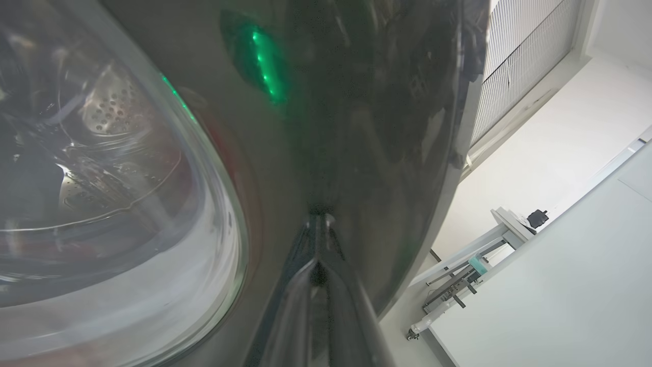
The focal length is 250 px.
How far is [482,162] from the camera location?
2.185 metres

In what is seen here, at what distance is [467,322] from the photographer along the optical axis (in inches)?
43.71

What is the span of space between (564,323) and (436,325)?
1.641ft

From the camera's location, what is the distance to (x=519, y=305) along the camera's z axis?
1023 mm

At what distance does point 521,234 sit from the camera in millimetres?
1137

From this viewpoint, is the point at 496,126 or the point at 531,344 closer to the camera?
the point at 531,344

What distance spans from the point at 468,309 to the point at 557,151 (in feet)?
5.361

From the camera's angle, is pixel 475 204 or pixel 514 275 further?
pixel 475 204

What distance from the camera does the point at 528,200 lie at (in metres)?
1.890

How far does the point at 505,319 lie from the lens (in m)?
1.038

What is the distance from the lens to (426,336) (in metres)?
1.196

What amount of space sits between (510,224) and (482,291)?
35.8 centimetres

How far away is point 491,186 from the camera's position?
81.87 inches

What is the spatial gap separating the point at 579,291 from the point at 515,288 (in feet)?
0.726

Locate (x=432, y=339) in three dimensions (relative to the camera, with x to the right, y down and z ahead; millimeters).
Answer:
(509, 705, 1177)

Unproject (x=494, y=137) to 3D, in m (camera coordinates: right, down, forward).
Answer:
(1.525, -0.522, 2.217)

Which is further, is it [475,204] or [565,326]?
[475,204]

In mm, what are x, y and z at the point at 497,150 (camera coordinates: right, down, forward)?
(1500, -391, 2136)

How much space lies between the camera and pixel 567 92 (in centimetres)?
195.7

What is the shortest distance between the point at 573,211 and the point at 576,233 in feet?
0.307

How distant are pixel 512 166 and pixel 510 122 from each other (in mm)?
453
